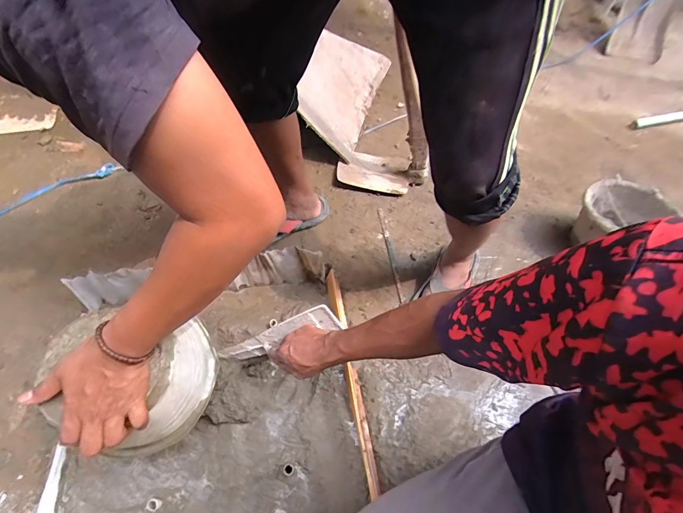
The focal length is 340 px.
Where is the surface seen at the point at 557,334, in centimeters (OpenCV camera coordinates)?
(14.2, 5.1, 22.1)

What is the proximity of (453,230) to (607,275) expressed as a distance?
0.517m

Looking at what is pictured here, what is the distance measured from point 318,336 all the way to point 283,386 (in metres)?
0.232

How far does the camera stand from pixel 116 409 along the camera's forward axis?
41.2cm

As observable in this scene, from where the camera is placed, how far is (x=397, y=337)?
0.453 meters

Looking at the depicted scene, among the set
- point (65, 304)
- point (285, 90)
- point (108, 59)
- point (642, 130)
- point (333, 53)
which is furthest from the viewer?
point (642, 130)

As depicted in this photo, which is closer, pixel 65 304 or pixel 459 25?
pixel 459 25

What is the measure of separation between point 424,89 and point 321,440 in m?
0.640

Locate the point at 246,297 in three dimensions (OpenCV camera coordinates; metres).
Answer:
(-0.237, 0.102, 0.846)

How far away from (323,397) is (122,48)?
2.192ft

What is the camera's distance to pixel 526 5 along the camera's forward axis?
0.295 meters

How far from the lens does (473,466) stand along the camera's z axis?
1.364 feet

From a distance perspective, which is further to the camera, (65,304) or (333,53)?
(333,53)

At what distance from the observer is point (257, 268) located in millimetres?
794

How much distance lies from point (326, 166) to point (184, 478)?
2.828 feet

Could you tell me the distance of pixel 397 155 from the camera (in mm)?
1131

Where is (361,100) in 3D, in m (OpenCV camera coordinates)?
(0.071, -0.560, 1.210)

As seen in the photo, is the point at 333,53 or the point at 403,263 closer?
the point at 403,263

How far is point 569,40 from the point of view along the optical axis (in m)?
1.746

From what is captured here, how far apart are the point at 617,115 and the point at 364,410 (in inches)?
60.45

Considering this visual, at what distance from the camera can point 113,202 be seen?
870mm

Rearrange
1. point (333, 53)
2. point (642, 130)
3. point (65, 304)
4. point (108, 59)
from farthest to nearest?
point (642, 130) → point (333, 53) → point (65, 304) → point (108, 59)

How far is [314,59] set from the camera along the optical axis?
105.5cm
